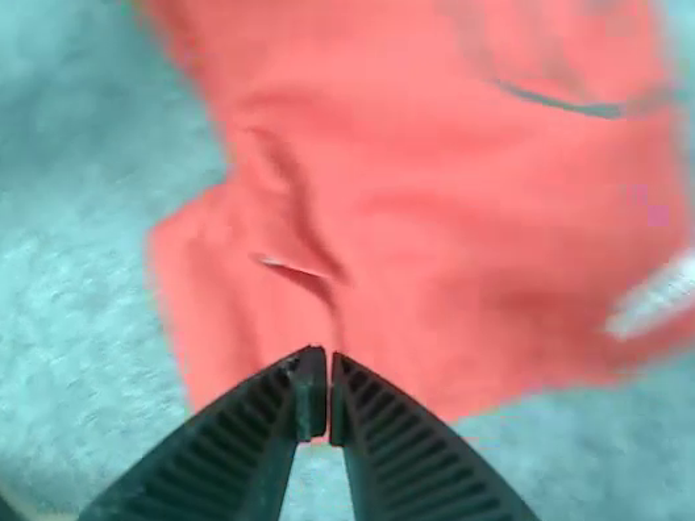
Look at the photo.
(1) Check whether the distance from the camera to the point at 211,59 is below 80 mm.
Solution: no
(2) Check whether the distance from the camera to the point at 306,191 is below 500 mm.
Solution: yes
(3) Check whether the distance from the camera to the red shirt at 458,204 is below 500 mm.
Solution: yes
